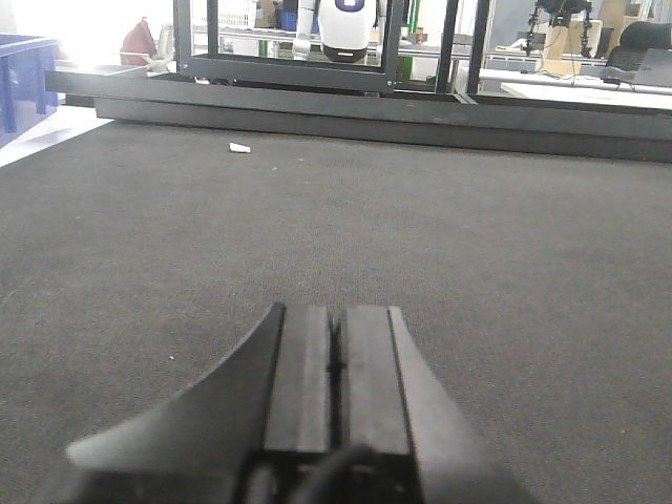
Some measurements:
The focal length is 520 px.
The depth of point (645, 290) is 478 millimeters.
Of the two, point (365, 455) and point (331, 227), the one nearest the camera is point (365, 455).
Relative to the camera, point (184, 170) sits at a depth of 718 millimeters.
